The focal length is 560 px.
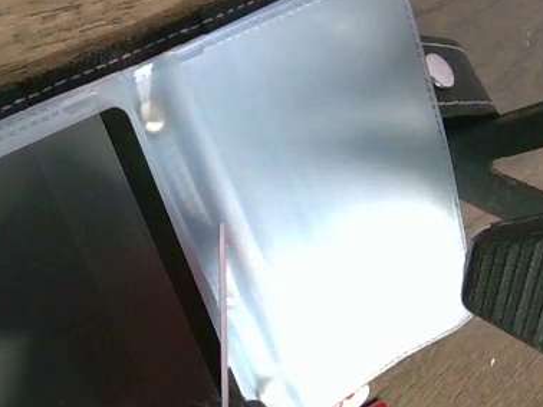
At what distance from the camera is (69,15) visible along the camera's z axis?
0.108 m

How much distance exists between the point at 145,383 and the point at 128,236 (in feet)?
0.100

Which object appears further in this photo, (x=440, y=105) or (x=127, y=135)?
(x=440, y=105)

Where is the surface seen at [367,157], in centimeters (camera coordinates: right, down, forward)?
(2.2, -1.1, 13.4)

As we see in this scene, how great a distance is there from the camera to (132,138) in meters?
0.106

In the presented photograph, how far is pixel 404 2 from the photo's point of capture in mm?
138

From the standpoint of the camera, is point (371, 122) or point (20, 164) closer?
point (20, 164)

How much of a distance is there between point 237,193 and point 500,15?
0.127 m

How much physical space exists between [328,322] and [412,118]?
53 mm

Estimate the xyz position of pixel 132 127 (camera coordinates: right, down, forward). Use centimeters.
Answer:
(-2.6, -1.4, 10.6)

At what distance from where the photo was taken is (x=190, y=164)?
11.2cm

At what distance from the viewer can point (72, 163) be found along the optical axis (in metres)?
0.099

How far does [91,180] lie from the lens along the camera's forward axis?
0.333 ft

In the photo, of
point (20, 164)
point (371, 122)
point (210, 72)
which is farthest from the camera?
point (371, 122)

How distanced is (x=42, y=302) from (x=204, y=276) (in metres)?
0.033

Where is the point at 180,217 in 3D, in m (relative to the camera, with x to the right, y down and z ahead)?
(-0.018, 0.003, 0.112)

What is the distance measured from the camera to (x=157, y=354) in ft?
0.372

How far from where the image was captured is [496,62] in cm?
19.4

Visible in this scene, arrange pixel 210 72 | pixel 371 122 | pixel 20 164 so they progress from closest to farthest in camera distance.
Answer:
pixel 20 164, pixel 210 72, pixel 371 122

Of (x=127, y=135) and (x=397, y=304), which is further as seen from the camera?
(x=397, y=304)

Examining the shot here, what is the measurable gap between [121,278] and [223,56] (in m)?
0.049

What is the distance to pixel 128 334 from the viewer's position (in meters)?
0.109
